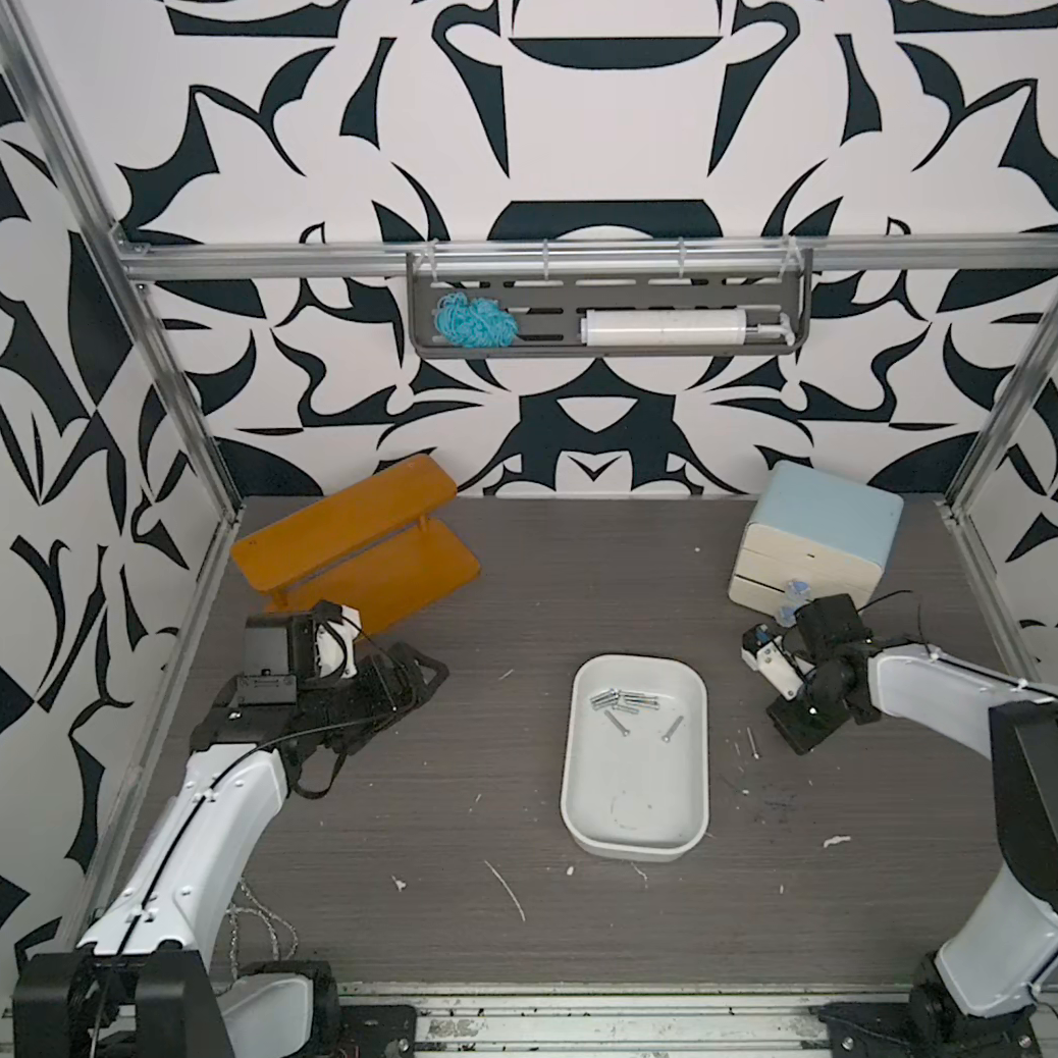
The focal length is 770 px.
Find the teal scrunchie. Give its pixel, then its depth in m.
(477, 322), 0.919 m
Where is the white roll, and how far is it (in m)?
(600, 327), 0.916 m
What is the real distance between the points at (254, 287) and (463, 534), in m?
0.431
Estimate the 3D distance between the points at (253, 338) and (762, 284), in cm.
67.7
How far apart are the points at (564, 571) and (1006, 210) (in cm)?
70.6
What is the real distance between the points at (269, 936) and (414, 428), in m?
0.697
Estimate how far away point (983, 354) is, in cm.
106.3
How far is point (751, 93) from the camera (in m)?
0.819
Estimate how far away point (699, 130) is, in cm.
85.1
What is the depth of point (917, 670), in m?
0.648
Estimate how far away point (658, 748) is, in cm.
95.2
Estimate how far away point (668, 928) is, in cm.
82.7
